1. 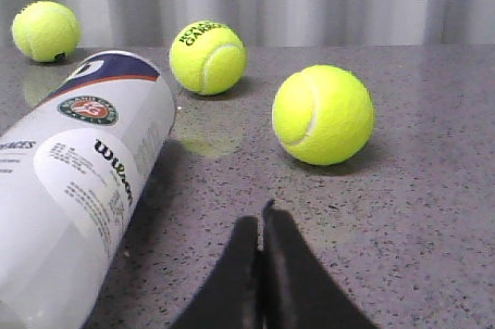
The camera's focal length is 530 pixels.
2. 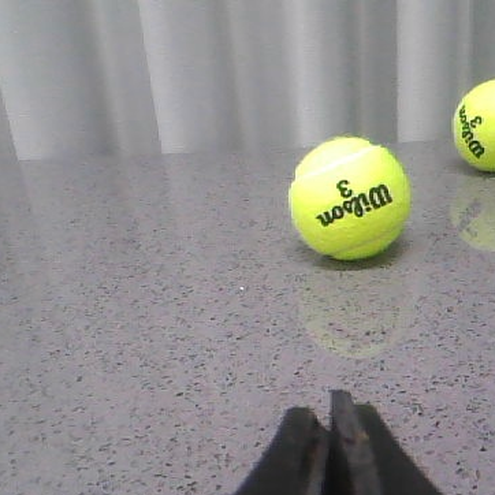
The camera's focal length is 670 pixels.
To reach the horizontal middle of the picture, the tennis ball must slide left.
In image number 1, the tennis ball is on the right.
